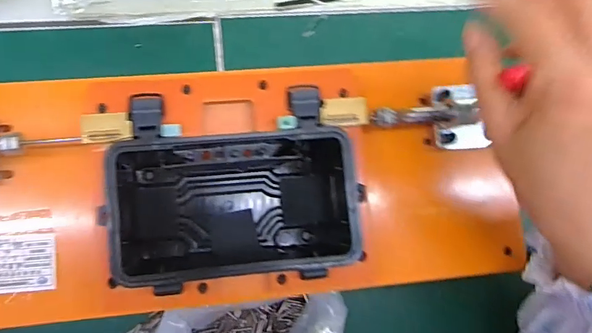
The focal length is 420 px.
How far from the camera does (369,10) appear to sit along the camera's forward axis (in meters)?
0.446

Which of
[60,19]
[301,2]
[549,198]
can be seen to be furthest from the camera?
[301,2]

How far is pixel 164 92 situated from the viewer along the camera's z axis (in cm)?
29.2

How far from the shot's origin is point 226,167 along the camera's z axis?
35.9cm

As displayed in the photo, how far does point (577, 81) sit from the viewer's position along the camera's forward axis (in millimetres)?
226

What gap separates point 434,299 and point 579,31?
0.280 metres

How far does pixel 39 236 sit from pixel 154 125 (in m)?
0.119

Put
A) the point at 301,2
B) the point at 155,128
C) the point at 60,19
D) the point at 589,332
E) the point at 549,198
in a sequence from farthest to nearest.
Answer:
1. the point at 301,2
2. the point at 60,19
3. the point at 589,332
4. the point at 155,128
5. the point at 549,198

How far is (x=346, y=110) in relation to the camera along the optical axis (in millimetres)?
313

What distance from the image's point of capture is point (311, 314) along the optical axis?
14.45 inches

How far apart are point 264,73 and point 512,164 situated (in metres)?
0.171

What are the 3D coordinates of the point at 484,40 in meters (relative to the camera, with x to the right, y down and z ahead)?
(0.110, -0.074, 0.267)

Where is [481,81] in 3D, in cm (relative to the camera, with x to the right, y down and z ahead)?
(11.0, -5.1, 27.1)

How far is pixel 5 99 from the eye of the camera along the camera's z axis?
30.5 cm

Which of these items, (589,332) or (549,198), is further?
(589,332)

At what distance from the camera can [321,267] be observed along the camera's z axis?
0.299 metres

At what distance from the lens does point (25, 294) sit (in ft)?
0.908

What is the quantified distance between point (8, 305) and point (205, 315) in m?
0.149

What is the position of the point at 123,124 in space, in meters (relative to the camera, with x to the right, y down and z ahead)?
(-0.119, -0.029, 0.275)

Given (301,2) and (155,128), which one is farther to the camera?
(301,2)

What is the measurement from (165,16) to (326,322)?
12.57 inches

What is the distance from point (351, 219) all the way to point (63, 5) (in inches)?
12.96

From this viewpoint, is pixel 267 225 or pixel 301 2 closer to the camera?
pixel 267 225
